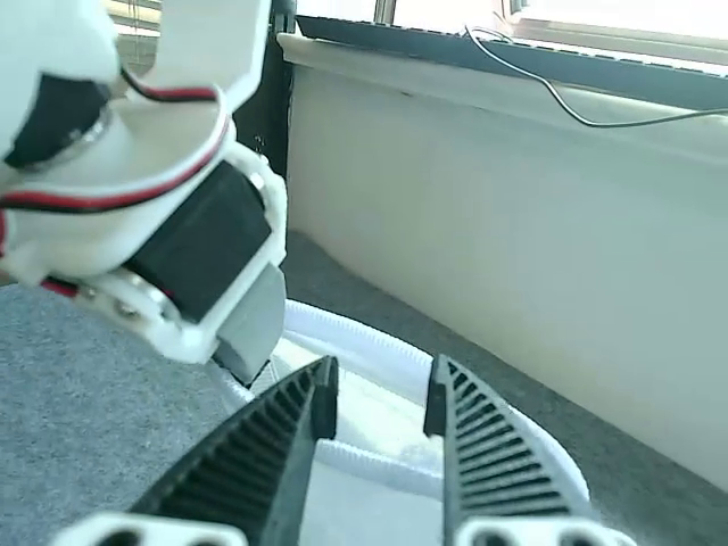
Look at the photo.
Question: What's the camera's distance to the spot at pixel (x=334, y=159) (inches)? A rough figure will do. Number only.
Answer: 24

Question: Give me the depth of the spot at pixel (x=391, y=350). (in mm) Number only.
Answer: 165

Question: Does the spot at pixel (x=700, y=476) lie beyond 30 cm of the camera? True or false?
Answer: True

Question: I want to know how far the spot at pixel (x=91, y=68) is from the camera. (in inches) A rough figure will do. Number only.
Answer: 3

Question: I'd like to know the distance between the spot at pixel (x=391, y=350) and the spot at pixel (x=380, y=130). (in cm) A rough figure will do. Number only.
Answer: 42

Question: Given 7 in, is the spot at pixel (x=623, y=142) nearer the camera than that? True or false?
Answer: False

